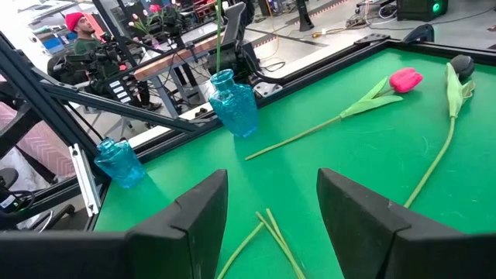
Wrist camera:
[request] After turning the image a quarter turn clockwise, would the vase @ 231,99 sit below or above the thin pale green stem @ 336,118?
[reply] Above.
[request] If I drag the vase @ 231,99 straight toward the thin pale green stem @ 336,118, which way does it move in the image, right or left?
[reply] Right.
